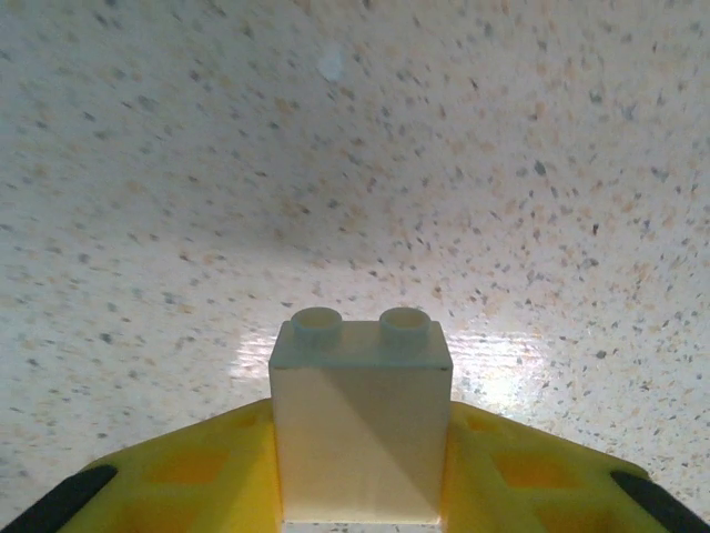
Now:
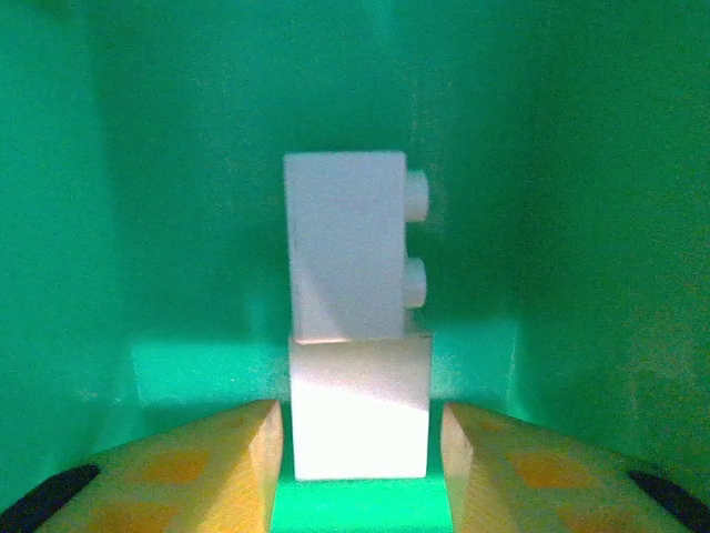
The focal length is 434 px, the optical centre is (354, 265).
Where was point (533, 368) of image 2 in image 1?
out of view
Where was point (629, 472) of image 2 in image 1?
on the gripper
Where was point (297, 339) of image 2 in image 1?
moved
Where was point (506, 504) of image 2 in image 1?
on the gripper
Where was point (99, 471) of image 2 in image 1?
on the gripper
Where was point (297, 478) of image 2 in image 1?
out of view
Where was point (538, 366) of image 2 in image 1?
out of view
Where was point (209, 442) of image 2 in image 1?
on the gripper
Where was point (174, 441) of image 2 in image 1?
on the gripper
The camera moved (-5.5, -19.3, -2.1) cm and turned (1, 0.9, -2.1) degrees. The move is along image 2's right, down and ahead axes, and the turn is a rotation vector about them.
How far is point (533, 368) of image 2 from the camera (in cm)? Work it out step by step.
In image 1: out of view, so can't triangulate
Estimated depth ≈ 10.5 cm
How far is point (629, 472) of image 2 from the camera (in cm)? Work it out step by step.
In image 1: it moves with the camera, so can't triangulate
Estimated depth ≈ 6.2 cm
